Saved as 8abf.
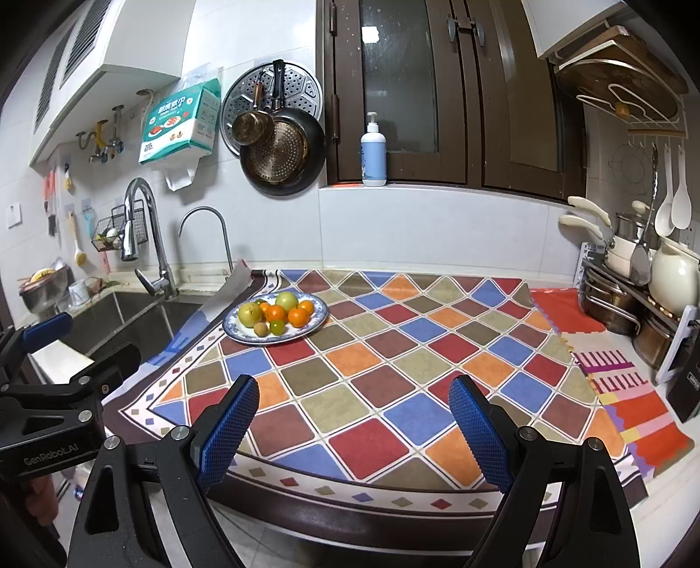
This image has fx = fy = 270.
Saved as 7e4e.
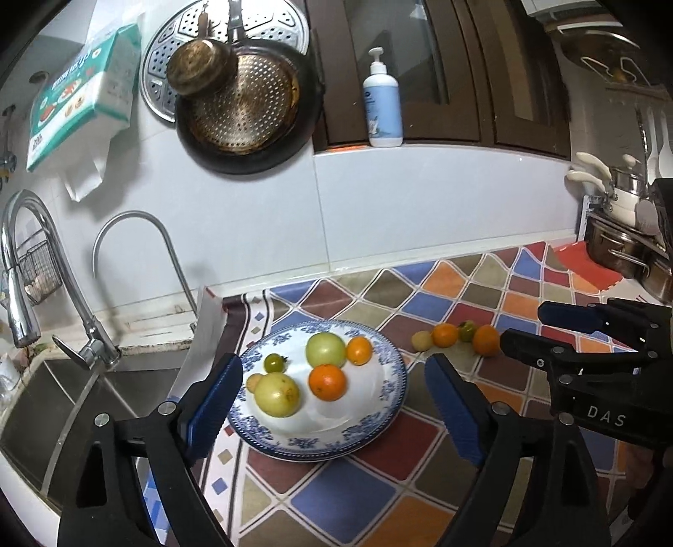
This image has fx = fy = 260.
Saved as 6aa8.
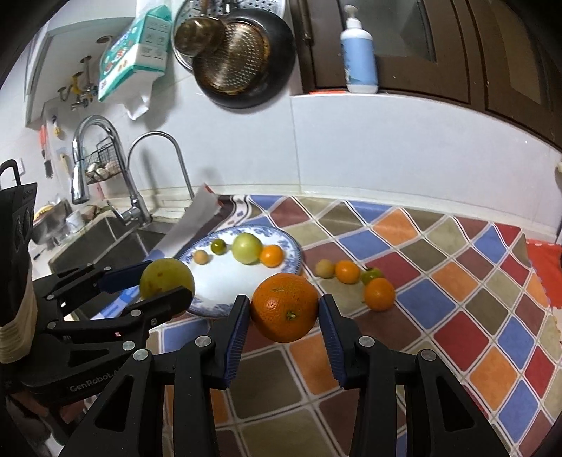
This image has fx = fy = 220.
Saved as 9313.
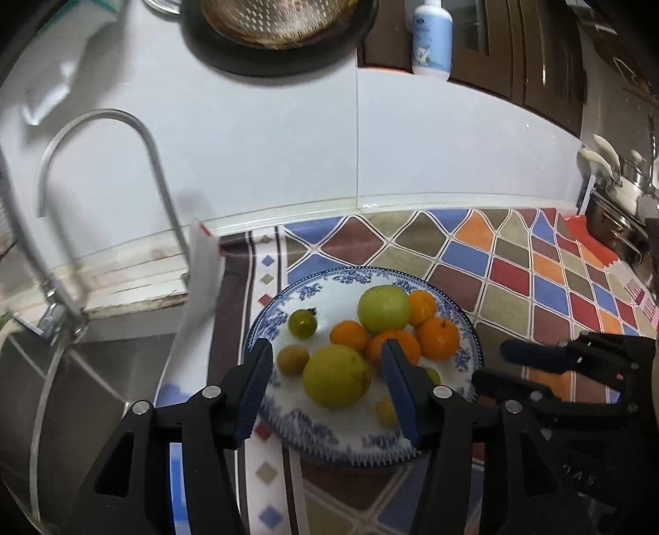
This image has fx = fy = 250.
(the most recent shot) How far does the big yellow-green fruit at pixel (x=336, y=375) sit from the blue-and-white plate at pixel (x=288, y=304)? 12.0cm
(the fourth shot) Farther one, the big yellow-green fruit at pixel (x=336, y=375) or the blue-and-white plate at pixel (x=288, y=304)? the blue-and-white plate
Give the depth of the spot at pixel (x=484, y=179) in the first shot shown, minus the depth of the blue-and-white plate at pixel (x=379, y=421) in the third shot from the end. 37.1cm
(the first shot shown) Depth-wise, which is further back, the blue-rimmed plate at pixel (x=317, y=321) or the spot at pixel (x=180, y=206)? the spot at pixel (x=180, y=206)
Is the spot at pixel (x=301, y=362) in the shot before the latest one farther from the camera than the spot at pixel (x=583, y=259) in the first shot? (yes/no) no
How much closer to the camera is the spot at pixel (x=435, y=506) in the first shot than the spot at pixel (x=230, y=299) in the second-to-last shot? 9.3cm
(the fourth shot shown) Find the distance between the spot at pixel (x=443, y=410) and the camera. 6.7cm
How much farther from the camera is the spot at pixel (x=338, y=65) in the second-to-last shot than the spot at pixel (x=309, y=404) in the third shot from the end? 5.4cm
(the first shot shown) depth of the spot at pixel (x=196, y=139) 49.9cm
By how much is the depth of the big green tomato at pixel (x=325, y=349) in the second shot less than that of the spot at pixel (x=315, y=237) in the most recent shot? 5.0cm
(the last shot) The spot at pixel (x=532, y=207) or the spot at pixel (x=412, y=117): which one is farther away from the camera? the spot at pixel (x=532, y=207)
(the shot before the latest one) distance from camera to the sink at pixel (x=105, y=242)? 56.1cm
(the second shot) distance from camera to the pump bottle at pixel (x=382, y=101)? 33.8cm
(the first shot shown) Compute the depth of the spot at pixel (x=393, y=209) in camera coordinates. 61.4cm
